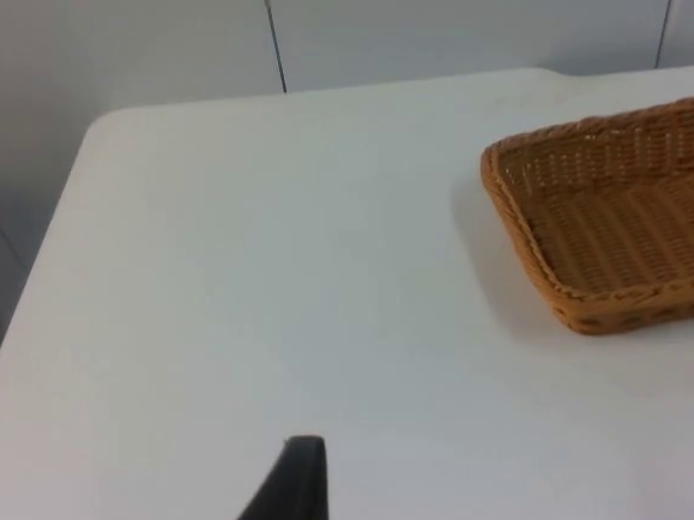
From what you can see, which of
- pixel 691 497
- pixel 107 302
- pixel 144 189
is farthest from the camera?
pixel 144 189

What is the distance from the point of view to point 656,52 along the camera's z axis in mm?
803

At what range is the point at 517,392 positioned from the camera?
505 mm

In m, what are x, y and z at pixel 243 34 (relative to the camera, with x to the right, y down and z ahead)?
(-0.105, -0.231, 0.762)

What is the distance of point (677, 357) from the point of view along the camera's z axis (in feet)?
1.69

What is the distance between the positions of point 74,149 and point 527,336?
0.57 meters

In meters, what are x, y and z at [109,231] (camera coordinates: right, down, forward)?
(-0.215, -0.025, 0.669)

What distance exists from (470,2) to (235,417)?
1.601ft

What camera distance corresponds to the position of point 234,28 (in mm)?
757

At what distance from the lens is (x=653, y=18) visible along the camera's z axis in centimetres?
77.5

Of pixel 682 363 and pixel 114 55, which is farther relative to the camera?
pixel 114 55

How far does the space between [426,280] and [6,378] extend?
329mm

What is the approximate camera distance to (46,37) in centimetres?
75.1

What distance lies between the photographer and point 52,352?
1.863ft

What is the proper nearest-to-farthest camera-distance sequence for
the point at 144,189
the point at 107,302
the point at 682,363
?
the point at 682,363 → the point at 107,302 → the point at 144,189

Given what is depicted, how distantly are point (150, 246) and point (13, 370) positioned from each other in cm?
15.4

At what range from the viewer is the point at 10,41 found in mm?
752

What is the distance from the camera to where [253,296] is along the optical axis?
59.4 centimetres

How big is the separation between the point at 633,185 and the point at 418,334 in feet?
0.82

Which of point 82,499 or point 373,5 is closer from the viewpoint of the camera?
point 82,499

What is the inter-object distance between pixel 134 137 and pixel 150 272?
0.21 metres

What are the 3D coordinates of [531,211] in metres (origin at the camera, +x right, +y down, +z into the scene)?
(0.159, -0.042, 0.636)
